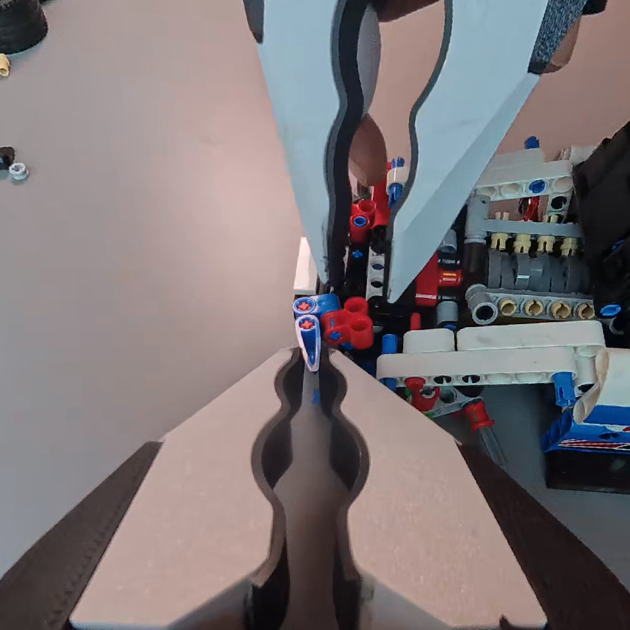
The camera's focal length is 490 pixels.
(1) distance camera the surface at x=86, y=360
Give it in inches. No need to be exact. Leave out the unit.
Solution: 7
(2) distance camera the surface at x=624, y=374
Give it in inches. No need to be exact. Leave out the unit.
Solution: 5
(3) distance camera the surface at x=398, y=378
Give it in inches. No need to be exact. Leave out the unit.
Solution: 6
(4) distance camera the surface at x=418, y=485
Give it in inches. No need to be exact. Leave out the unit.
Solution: 3
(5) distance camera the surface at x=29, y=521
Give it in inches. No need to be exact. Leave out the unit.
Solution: 6
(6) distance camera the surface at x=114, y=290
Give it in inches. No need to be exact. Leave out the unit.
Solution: 8
